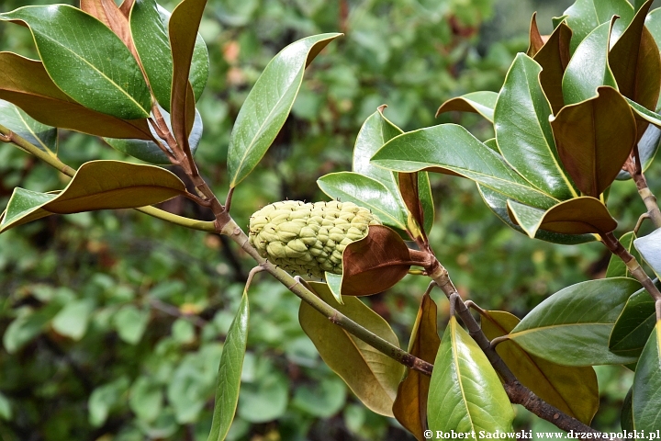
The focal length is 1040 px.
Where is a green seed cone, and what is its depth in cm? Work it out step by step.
Location: (308, 233)
Edge pixels: (250, 239), (380, 224)
Span in the image = sqrt((380 - 250)^2 + (239 - 224)^2) = 131 px
Actual span ≈ 8.3 cm
Distance from the camera = focal length * actual span / span in the image = 1040 * 8.3 / 131 = 65.9 cm
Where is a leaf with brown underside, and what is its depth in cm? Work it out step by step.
Location: (353, 350)
Edge pixels: (309, 283), (392, 415)
Span in the image = sqrt((392 - 309)^2 + (415 - 283)^2) = 156 px
Actual span ≈ 11.1 cm
Distance from the camera = focal length * actual span / span in the image = 1040 * 11.1 / 156 = 74.0 cm
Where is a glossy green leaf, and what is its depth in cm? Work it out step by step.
Location: (458, 161)
Edge pixels: (390, 141), (555, 199)
Span in the image = sqrt((555 - 390)^2 + (199 - 141)^2) = 175 px
Actual span ≈ 10.6 cm
Distance from the camera = focal length * actual span / span in the image = 1040 * 10.6 / 175 = 63.0 cm
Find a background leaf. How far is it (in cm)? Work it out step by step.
Location: (270, 106)
Edge pixels: (229, 185), (314, 36)
Span in the image = sqrt((314 - 229)^2 + (185 - 36)^2) = 172 px
Actual span ≈ 11.6 cm
Distance from the camera = focal length * actual span / span in the image = 1040 * 11.6 / 172 = 70.1 cm
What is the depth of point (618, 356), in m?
0.669
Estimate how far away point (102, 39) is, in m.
0.652
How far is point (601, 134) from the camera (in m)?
0.594
